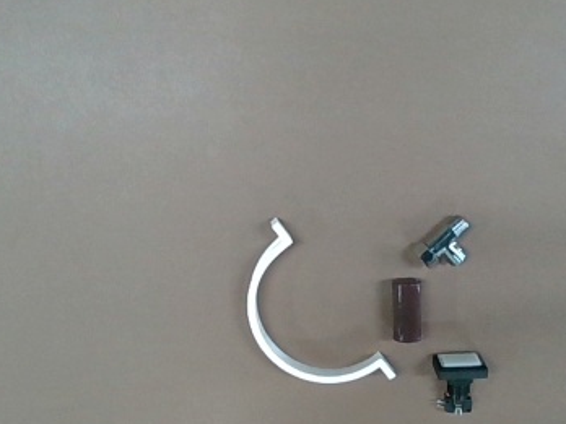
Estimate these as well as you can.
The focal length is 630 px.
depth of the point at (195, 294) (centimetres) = 64.4
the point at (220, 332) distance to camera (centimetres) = 64.7
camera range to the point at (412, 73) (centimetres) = 61.3
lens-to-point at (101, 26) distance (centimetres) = 61.8
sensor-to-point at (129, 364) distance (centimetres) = 65.4
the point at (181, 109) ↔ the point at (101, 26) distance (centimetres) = 10.7
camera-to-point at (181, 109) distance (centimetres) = 62.4
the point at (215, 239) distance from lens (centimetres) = 63.7
